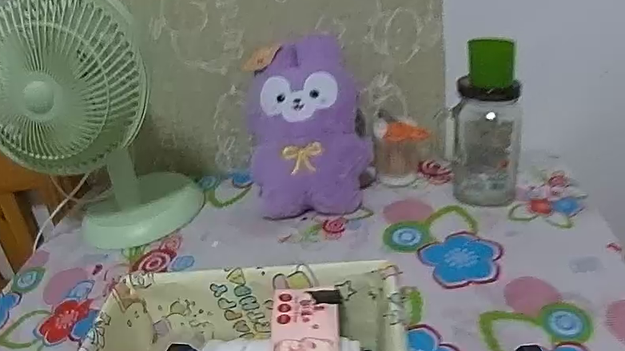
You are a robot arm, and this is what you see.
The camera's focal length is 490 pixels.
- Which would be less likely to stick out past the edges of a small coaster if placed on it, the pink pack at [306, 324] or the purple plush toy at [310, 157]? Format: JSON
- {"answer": "the pink pack"}
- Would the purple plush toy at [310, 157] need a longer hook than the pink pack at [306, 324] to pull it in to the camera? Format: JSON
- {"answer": "yes"}
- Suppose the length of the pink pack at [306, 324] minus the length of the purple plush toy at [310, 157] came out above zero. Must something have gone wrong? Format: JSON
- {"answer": "yes"}
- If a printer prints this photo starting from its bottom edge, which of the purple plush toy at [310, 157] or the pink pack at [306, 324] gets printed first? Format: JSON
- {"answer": "the pink pack"}
